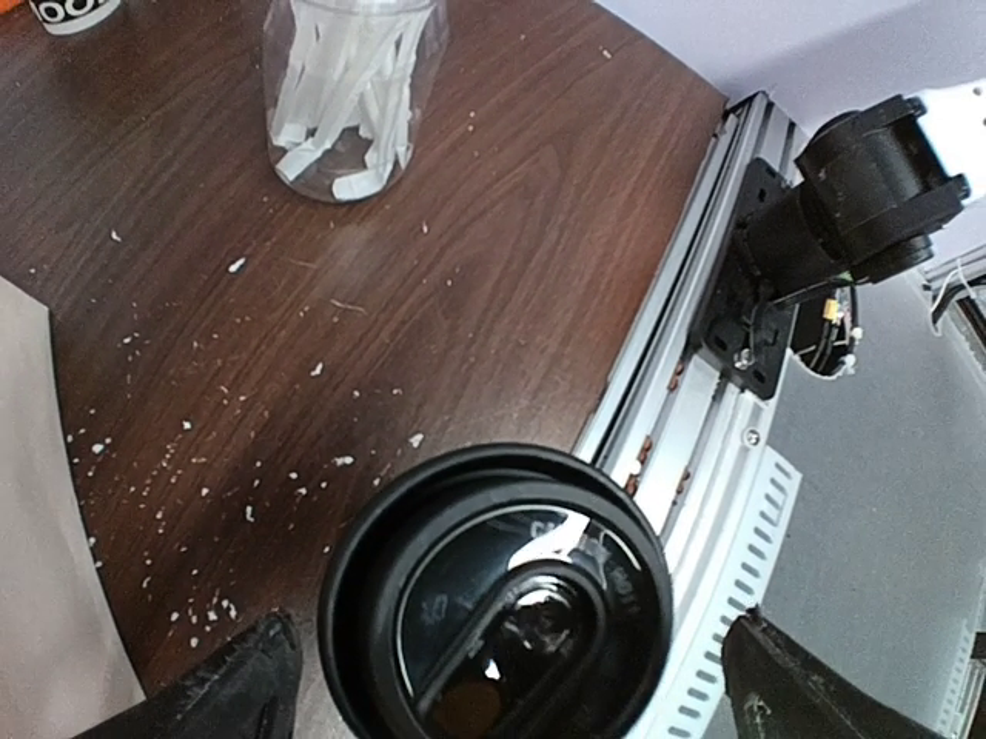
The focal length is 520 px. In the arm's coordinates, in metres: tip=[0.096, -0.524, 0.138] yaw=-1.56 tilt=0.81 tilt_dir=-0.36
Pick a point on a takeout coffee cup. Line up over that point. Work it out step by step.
Takeout coffee cup: at (501, 601)
Going straight down, the gripper lands at: (498, 640)
Error right in the picture ≈ 0.000 m
Error up in the picture ≈ 0.009 m
Picture right, in the arm's axes = (cos(yaw), sin(yaw)) = (cos(-1.56), sin(-1.56)) = (0.011, -1.000)
Picture up, in the arm's axes = (-sin(yaw), cos(yaw)) = (1.000, 0.011)
Move = error right × picture right + error up × picture up = 0.000 × (0.011, -1.000) + 0.009 × (1.000, 0.011) = (0.009, 0.000) m
Goal = tip + move = (0.096, -0.524) + (0.009, 0.000) = (0.105, -0.524) m
Distance to move = √(0.009² + 0.000²) = 0.009 m
Already lined up (within 0.02 m)? 0.009 < 0.02, so yes
